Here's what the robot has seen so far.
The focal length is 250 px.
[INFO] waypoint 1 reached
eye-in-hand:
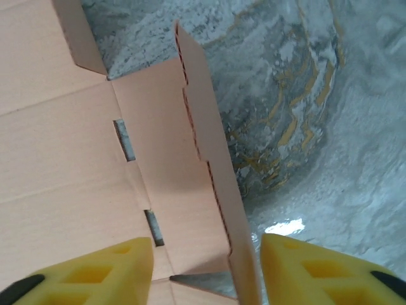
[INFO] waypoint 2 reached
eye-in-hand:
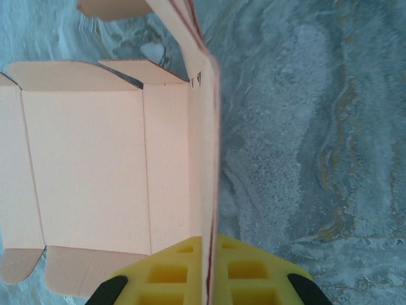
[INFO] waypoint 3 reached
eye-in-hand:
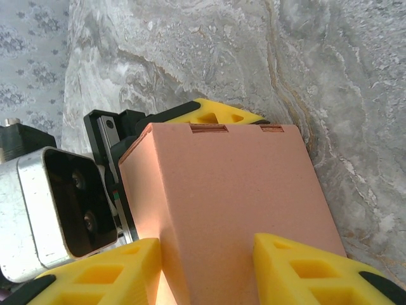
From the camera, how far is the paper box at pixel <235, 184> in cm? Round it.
10 cm
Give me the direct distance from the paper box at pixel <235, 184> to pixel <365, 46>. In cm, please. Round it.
10 cm
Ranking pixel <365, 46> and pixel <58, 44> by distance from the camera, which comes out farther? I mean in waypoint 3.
pixel <58, 44>
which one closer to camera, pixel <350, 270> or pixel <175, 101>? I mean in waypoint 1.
pixel <350, 270>
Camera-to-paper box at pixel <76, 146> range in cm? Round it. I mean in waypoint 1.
12 cm
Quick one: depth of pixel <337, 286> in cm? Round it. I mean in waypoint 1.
6 cm
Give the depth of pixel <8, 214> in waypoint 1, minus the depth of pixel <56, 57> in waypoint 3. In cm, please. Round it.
-43 cm
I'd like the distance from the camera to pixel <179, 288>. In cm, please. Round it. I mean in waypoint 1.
13 cm
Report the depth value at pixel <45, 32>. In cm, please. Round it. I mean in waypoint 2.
21 cm
